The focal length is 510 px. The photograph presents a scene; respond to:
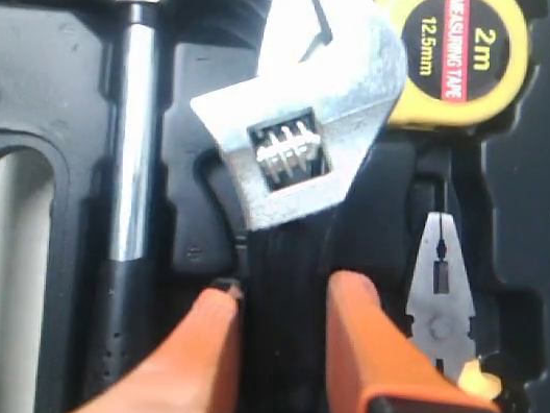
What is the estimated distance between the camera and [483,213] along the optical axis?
18.0 cm

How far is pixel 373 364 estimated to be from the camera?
3.22 inches

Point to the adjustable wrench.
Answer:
[295,121]

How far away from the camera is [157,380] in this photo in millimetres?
76

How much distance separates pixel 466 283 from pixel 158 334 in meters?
0.11

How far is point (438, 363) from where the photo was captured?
0.595ft

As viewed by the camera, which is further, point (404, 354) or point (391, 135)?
point (391, 135)

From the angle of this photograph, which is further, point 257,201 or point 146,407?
point 257,201

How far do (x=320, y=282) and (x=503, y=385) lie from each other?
0.10 m

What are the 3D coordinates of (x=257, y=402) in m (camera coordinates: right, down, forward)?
(-0.004, 0.042, 0.115)

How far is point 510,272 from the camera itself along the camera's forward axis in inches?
6.96

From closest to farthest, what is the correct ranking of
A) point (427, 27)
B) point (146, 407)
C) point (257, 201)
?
point (146, 407) < point (257, 201) < point (427, 27)

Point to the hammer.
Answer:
(134, 137)

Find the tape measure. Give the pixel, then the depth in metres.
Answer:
(459, 42), 0.175 metres

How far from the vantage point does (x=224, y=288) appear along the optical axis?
109 millimetres

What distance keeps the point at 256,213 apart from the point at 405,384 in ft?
0.14

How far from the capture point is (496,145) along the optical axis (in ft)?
0.59

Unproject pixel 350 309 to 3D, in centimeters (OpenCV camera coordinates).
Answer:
(1.4, 2.0, 9.9)

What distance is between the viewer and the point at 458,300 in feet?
0.59

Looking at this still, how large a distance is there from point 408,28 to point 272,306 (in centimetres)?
11.2
